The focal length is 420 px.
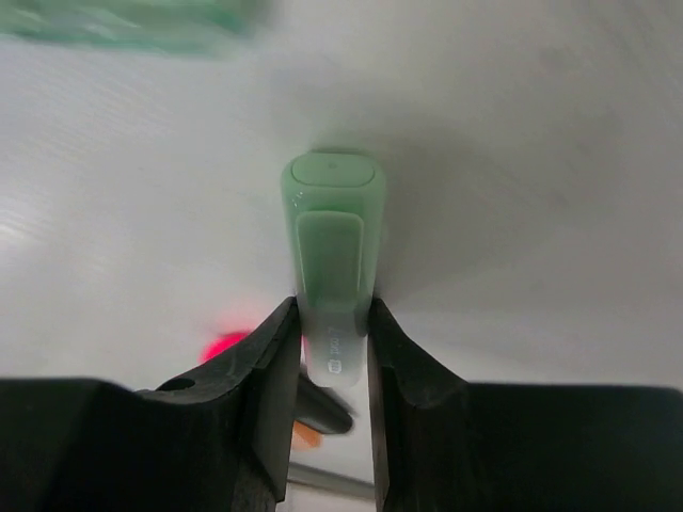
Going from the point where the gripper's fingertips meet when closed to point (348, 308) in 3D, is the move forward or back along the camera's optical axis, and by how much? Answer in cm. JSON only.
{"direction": "back", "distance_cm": 2.5}

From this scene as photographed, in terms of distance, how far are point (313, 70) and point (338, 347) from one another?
92 mm

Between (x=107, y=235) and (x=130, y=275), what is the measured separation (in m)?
0.023

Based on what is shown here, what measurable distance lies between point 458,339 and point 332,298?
0.064 metres

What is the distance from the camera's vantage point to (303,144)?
96mm

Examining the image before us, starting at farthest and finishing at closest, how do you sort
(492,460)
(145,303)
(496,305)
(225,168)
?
(145,303) > (496,305) > (225,168) > (492,460)

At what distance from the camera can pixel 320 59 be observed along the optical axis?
8.0 cm

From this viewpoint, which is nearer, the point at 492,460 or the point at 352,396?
the point at 492,460

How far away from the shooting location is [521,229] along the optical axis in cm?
11.0

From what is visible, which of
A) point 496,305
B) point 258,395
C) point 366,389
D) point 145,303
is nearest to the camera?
point 258,395

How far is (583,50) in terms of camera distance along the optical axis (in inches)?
2.88

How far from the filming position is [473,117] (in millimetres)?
86

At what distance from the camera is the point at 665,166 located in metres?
0.090

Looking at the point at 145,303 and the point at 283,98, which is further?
the point at 145,303

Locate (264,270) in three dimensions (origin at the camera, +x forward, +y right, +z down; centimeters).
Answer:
(13.7, -2.8, 0.6)

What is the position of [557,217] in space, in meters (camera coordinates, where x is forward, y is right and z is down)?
(0.105, 0.052, -0.009)

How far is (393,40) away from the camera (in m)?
0.075

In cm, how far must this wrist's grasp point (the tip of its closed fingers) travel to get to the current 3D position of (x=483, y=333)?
5.6

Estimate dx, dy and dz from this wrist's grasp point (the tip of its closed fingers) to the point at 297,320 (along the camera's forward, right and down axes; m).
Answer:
(-0.023, -0.010, 0.001)

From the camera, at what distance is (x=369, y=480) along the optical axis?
392 millimetres

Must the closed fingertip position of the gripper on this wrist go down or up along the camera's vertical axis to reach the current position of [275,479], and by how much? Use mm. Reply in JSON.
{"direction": "down", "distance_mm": 33}

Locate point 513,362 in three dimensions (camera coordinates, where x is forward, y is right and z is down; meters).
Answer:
(0.170, 0.066, 0.044)

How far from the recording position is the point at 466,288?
5.25 inches

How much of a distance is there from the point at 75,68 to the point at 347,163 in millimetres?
60

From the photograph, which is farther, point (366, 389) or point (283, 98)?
point (366, 389)

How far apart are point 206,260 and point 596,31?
0.118 metres

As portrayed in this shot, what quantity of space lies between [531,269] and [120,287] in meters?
0.145
